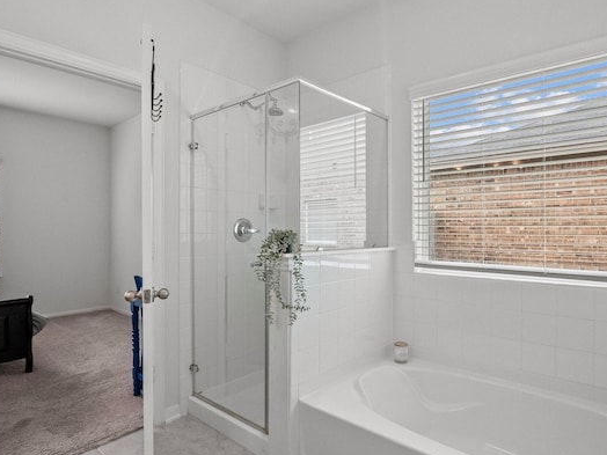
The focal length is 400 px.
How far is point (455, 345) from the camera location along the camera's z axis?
2253mm

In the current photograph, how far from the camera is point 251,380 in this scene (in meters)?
2.14

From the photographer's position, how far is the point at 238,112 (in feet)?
7.39

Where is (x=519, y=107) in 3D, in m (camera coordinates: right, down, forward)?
(1.17, -0.65, 2.10)

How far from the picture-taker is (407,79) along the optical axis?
2.51 metres

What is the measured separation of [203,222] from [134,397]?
1.23 m

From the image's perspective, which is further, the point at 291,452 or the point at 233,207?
the point at 233,207

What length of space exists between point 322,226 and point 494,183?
1009mm

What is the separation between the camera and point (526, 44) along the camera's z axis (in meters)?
2.05

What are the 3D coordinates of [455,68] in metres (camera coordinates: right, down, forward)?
(0.89, -0.93, 2.30)

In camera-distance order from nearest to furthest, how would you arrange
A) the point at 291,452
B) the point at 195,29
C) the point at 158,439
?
the point at 291,452, the point at 158,439, the point at 195,29

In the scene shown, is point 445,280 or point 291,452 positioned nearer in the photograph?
point 291,452

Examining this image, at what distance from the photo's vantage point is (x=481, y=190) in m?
2.25

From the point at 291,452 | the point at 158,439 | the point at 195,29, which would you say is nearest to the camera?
the point at 291,452

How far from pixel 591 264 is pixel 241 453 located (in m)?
2.03

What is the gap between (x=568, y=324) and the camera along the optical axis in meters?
1.88

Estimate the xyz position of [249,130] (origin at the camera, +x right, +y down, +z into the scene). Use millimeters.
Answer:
(-289, -527, 2168)

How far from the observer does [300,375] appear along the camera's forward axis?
6.16 ft

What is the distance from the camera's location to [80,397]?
8.00 feet

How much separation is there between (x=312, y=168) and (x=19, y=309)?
185 cm

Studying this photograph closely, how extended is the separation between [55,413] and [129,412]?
39cm

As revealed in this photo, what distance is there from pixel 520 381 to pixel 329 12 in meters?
2.65

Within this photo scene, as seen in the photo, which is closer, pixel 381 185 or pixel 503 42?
pixel 503 42
